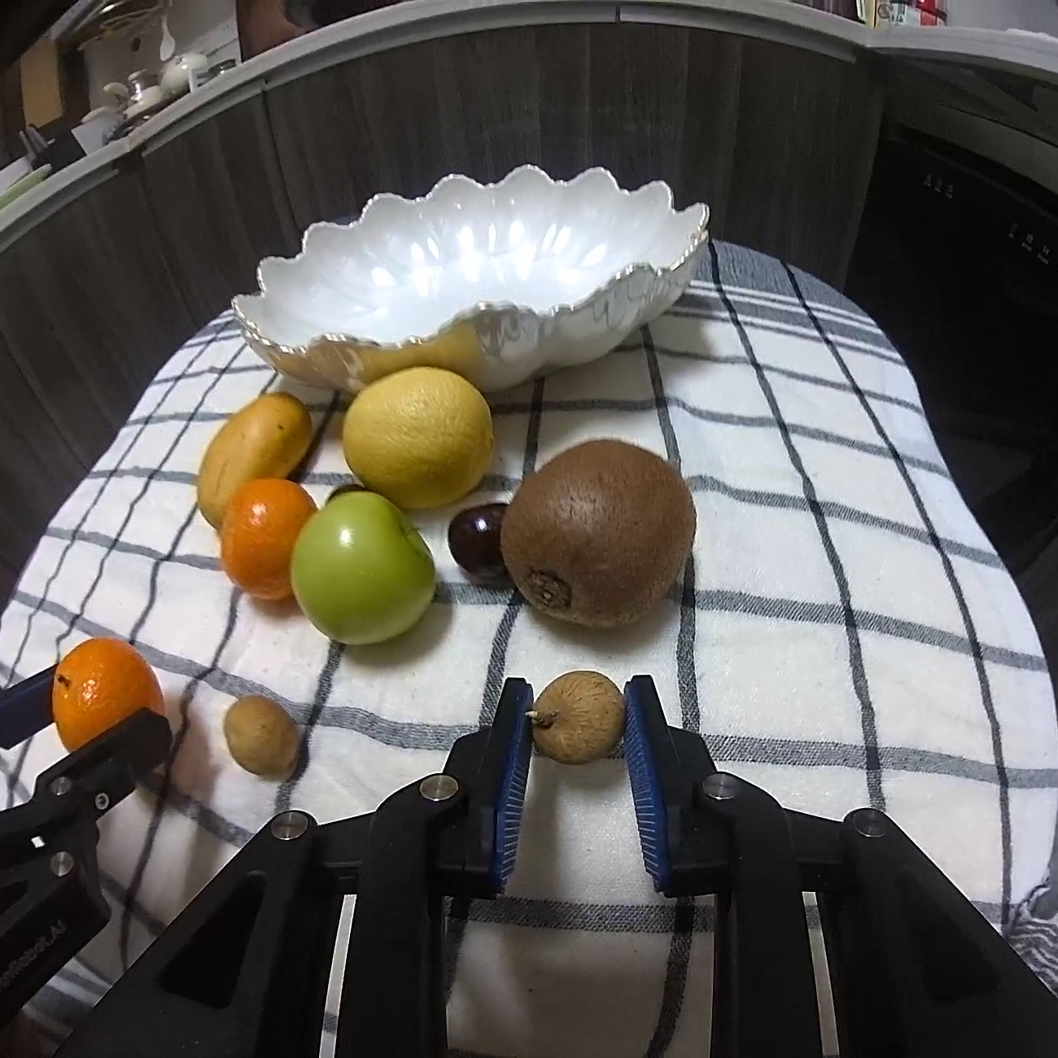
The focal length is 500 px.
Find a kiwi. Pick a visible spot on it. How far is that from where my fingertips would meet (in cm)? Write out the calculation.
Where the fingertips would meet: at (581, 698), depth ~ 12.9 cm
Kiwi: at (598, 531), depth ~ 13.4 cm
Ahead = object depth - fingertip depth = 13.4 - 12.9 = 0.5 cm
Right of the fingertips ~ 0.5 cm
Down from the fingertips ~ -4.4 cm
Total distance = sqrt(ahead**2 + right**2 + down**2) = sqrt(0.5**2 + 0.5**2 + (-4.4)**2) = 4.5 cm
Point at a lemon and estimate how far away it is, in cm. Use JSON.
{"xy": [417, 431], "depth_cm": 16.3}
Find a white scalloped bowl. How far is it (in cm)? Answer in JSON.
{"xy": [521, 277], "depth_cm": 31.4}
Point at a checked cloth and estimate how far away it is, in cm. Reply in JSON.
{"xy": [846, 640], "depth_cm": 15.8}
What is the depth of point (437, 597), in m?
0.17
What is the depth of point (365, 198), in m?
0.64
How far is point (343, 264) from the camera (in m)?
0.29
